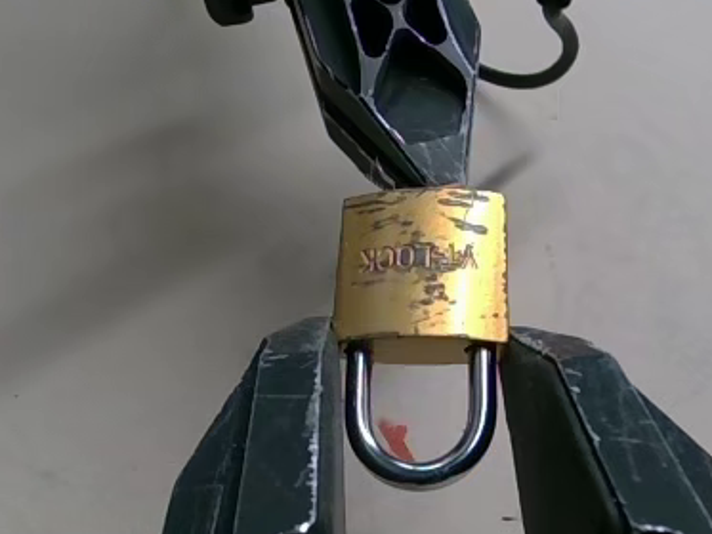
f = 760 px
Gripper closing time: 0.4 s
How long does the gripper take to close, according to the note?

0.4 s

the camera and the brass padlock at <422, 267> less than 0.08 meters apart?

no

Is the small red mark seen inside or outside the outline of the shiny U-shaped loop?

inside the loop's outline

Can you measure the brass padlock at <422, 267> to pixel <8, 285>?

~0.120 meters

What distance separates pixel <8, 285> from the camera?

~0.183 meters

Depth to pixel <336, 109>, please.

~0.132 meters

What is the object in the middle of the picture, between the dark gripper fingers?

a padlock

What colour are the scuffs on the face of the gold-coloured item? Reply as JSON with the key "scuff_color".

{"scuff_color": "dark grey"}

